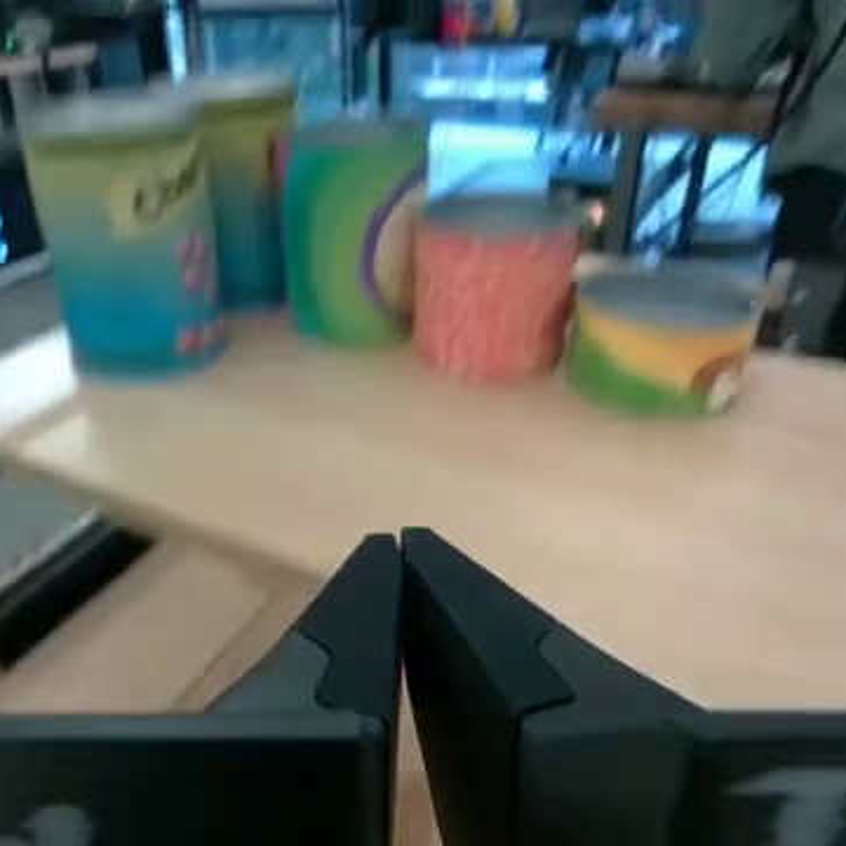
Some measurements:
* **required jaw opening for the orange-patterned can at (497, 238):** 5.7 centimetres
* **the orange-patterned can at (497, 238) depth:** 26.9 centimetres
